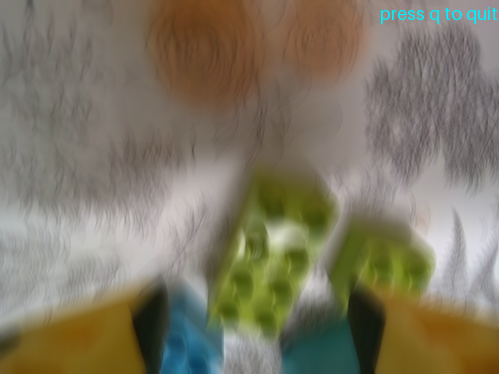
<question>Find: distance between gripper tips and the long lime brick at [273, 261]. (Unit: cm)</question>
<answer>2.3cm.</answer>
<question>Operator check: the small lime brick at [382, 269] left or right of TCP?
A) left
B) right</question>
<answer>B) right</answer>
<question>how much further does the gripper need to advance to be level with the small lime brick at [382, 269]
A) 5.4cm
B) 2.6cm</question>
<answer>B) 2.6cm</answer>
